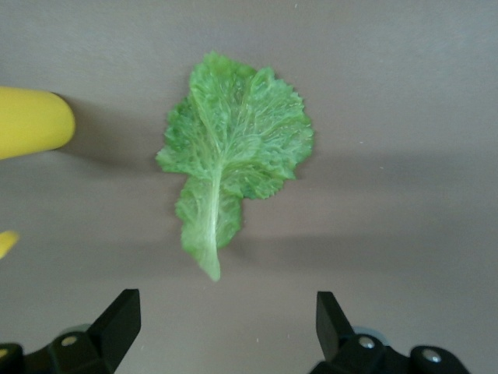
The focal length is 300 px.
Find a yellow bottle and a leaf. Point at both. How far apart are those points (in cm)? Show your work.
Yellow bottle: at (31, 120), depth ≈ 19.9 cm
Leaf: at (229, 160), depth ≈ 24.0 cm
Difference in the image plane ≈ 13.2 cm
Depth difference = 24.0 − 19.9 = 4.1 cm
Distance = √(difference in the image plane² + depth difference²) = √(13.2² + 4.1²) = 13.8 cm
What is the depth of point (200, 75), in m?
0.22
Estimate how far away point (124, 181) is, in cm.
26.6
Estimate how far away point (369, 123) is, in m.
0.25
